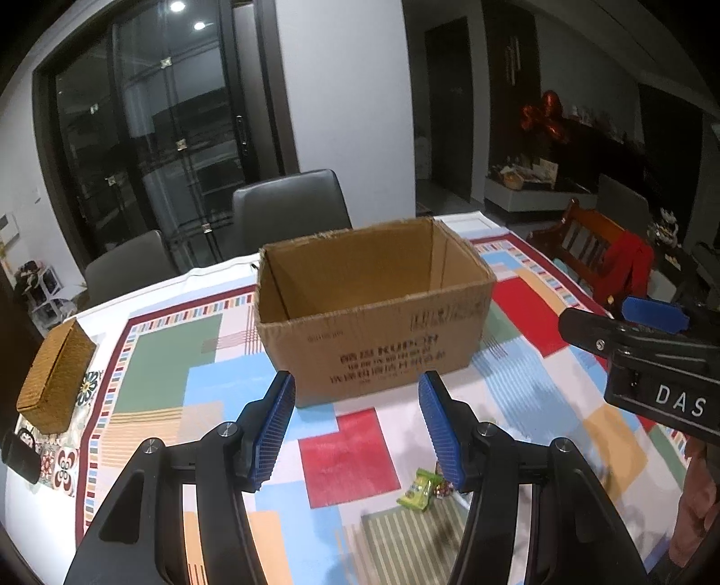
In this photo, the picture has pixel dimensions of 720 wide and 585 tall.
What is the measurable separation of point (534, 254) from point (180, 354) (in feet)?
2.464

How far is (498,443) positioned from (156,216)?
5.672ft

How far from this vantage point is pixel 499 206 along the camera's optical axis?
2.131m

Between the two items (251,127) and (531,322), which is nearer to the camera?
(531,322)

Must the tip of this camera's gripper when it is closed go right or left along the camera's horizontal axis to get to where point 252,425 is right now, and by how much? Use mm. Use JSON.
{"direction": "left", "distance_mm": 34}

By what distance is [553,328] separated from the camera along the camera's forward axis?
1.198 ft

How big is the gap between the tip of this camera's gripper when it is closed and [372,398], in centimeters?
20.6

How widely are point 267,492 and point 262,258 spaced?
26.5cm

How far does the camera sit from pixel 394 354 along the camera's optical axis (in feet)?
0.907

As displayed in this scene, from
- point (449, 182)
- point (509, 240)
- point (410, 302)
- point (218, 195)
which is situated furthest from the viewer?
point (449, 182)

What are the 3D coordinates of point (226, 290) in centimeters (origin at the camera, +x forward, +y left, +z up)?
(53.6, 27.3, 3.3)

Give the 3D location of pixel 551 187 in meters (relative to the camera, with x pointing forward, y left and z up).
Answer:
(1.917, -1.791, 1.090)

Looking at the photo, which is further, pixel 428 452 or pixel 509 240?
pixel 509 240

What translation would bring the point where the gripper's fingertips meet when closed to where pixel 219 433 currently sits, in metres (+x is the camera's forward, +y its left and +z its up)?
(-0.058, 0.043, -0.005)

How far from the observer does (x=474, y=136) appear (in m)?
2.139

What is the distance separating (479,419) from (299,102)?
1.313 metres

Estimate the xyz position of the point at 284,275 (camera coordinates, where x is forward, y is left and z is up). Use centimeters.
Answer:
(35.3, 9.5, 4.0)

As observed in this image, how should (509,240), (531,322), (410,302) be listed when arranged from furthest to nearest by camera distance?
1. (509,240)
2. (531,322)
3. (410,302)

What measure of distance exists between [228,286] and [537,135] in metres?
2.844

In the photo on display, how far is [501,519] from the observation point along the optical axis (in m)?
0.044

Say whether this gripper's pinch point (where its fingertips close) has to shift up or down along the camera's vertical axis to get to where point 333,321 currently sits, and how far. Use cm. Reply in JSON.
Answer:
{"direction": "up", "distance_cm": 2.2}

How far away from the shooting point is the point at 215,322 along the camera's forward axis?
0.460 metres

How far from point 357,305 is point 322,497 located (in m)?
0.267

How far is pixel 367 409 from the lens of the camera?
0.311 m

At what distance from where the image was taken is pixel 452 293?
9.28 inches

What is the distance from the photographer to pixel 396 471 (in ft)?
0.821

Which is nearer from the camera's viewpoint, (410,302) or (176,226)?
(410,302)
